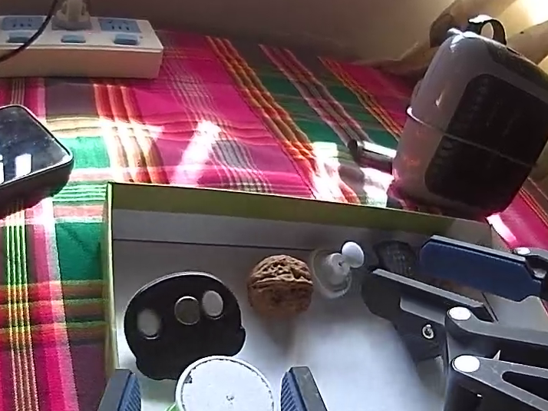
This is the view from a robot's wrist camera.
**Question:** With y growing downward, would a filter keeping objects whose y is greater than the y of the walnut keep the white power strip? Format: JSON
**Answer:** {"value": "no"}

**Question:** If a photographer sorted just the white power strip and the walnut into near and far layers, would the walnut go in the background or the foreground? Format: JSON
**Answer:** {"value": "the foreground"}

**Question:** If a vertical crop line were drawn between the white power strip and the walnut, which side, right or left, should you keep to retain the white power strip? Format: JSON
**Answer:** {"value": "left"}

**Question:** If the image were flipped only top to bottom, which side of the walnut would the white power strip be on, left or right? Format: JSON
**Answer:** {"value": "left"}

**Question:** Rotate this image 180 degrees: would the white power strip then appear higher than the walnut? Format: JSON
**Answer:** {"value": "no"}

